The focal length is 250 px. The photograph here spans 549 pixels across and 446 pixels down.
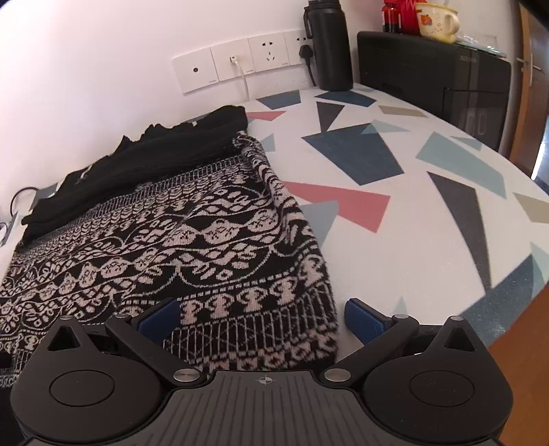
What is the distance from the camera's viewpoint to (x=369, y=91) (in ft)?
1.535

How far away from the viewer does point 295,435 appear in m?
0.039

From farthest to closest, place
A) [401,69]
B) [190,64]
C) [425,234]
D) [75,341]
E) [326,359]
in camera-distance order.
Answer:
[190,64] > [401,69] > [425,234] > [326,359] > [75,341]

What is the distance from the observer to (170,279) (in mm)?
191

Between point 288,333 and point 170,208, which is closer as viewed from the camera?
point 288,333

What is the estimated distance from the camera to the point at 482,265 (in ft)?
0.475

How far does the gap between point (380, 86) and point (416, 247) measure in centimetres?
48.5

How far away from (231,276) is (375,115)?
35.9cm

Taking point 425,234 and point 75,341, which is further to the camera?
point 425,234

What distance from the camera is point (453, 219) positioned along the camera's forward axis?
0.601 feet

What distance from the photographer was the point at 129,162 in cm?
34.8

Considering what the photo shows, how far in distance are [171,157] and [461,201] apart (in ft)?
1.148

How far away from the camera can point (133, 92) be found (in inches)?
17.79

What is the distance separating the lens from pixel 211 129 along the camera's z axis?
0.344 m

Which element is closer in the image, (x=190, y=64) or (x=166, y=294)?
(x=166, y=294)

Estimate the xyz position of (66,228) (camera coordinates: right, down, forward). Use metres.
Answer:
(-0.288, -0.014, 0.300)

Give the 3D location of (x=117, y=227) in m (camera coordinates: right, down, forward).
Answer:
(-0.164, -0.012, 0.262)

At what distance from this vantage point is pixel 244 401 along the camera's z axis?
0.158 ft

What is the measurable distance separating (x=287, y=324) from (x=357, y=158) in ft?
0.702

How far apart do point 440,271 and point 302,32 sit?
582 millimetres

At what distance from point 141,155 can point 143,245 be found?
0.623 ft

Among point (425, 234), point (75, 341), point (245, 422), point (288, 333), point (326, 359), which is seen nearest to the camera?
point (245, 422)

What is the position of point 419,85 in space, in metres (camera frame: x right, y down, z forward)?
(0.302, -0.294, 0.361)
